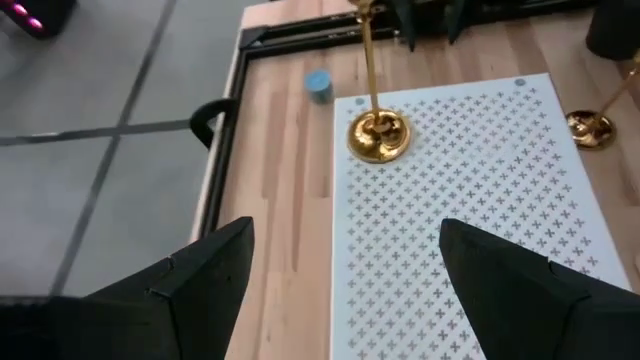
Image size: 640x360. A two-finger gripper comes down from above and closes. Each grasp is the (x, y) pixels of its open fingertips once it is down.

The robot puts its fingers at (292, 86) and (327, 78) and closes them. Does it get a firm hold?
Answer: No

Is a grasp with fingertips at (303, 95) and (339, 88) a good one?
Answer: Yes

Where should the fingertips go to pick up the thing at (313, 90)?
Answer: [[303, 97], [338, 85]]

